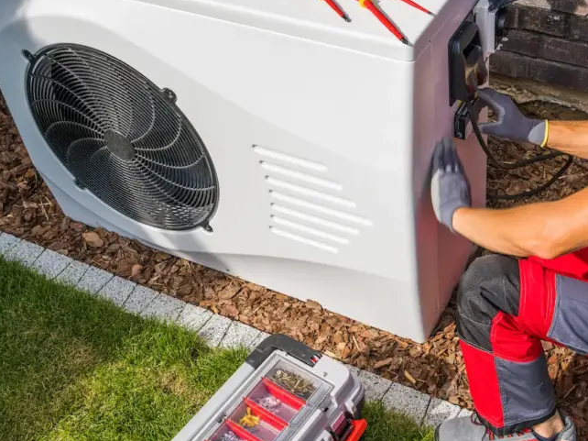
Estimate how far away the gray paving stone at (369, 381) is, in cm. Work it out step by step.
Edges: (349, 367), (393, 382)
Actual size ≈ 14.1 cm
Size in pixels = √((393 − 349)² + (382 − 367)²) = 46 px
Focal length ≈ 800 px
Distance from the camera = focal length × actual size ÷ size in pixels = 800 × 14.1 ÷ 46 = 245.2 cm
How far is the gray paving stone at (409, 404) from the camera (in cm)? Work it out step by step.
Edges: (384, 395), (426, 410)
Actual size ≈ 13.4 cm
Size in pixels = √((426 − 384)² + (410 − 395)²) = 45 px
Distance from the camera = focal length × actual size ÷ size in pixels = 800 × 13.4 ÷ 45 = 238.2 cm
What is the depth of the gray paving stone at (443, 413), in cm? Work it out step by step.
Edges: (428, 404), (460, 414)
Actual size ≈ 9.7 cm
Size in pixels = √((460 − 428)² + (414 − 404)²) = 34 px
Distance from the camera = focal length × actual size ÷ size in pixels = 800 × 9.7 ÷ 34 = 228.2 cm
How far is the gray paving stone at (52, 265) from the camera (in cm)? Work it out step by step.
Edges: (30, 267), (73, 260)
Actual size ≈ 15.4 cm
Size in pixels = √((73 − 30)² + (267 − 260)²) = 44 px
Distance from the camera = focal length × actual size ÷ size in pixels = 800 × 15.4 ÷ 44 = 280.0 cm
